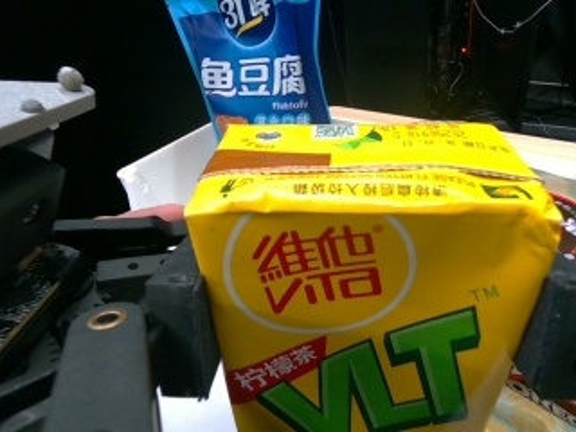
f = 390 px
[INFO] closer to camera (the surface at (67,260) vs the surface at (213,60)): the surface at (67,260)
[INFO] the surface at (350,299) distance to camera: 7 centimeters
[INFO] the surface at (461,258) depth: 6 centimeters
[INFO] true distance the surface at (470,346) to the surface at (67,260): 11 centimeters
